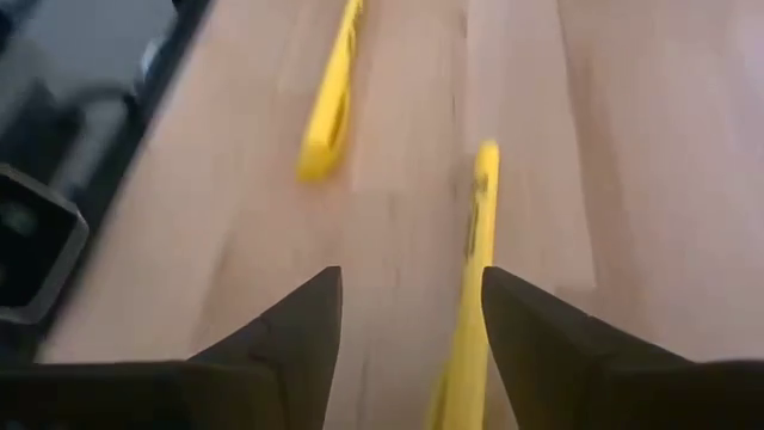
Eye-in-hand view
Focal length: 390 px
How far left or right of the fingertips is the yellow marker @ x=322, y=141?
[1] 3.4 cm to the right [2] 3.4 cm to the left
[2]
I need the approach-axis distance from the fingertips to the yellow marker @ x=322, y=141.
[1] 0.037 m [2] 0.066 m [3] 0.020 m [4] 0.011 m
[2]
